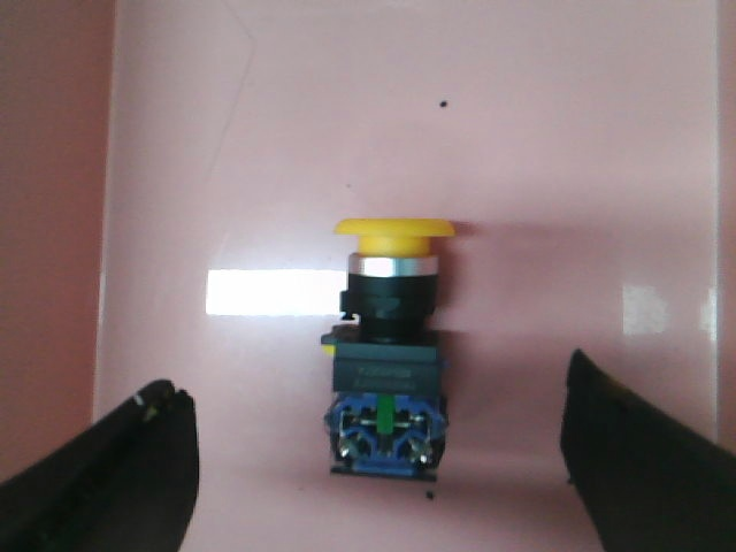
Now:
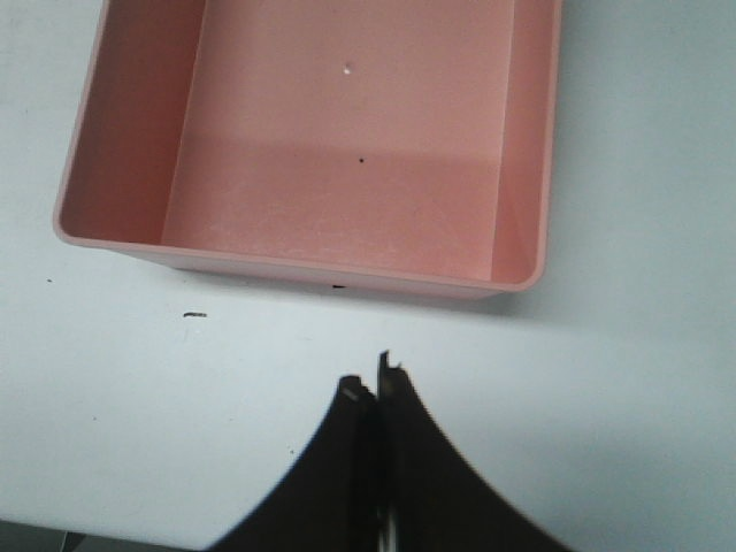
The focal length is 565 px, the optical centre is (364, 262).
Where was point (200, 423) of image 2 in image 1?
out of view
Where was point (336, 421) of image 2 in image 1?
on the gripper
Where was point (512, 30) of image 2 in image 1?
[710, 176]
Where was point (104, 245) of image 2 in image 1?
out of view
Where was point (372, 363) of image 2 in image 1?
out of view
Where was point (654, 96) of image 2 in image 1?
out of view
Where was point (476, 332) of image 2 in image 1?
out of view
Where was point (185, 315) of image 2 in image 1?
out of view
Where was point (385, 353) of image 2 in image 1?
out of view
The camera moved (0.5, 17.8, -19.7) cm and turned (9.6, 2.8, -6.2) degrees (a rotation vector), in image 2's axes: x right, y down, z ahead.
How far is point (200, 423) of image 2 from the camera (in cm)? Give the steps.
Same point in image 1: out of view, so can't triangulate
Depth by eye ≈ 35.9 cm
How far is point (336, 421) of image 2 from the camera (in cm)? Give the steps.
Same point in image 1: it moves with the camera, so can't triangulate
Depth by eye ≈ 9.3 cm
